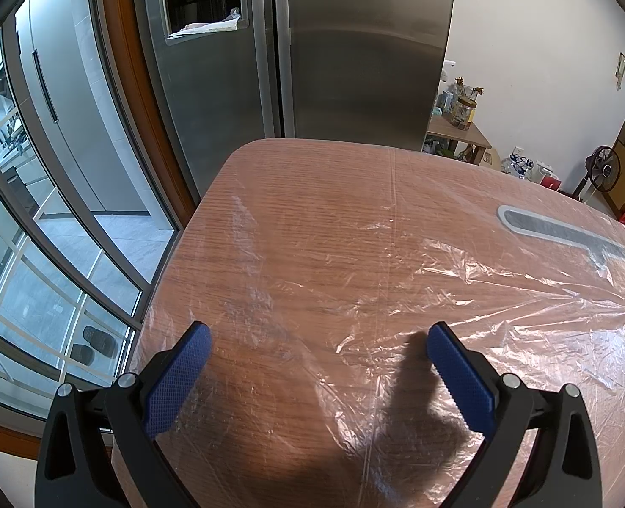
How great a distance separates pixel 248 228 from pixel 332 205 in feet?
0.18

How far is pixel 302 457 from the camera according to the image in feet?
0.27

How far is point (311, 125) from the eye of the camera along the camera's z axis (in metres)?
0.75

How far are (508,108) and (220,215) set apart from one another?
1.76 meters

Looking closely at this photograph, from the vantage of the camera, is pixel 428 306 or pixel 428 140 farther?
pixel 428 140

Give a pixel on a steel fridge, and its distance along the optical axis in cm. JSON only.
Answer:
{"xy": [303, 55], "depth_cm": 55.6}

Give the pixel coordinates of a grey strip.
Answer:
[562, 232]

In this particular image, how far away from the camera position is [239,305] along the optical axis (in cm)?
12.3

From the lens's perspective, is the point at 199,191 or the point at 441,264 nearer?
the point at 441,264

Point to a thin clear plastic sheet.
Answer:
(469,283)

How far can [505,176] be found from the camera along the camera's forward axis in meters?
0.19

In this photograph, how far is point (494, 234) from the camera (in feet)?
0.49

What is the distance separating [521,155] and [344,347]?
2.00 metres

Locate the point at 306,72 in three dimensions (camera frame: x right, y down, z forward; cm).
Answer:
(-1.9, -50.7, 59.8)

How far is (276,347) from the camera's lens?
0.364ft

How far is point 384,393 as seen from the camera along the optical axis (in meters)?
0.10

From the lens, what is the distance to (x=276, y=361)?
10.7 centimetres

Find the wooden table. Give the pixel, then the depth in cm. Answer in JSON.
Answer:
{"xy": [303, 199], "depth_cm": 16.5}

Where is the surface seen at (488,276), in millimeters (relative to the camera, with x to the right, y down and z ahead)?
(105, 13, 130)

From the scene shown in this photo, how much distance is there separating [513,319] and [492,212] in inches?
3.40

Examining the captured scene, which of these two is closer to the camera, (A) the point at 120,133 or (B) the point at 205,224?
(B) the point at 205,224
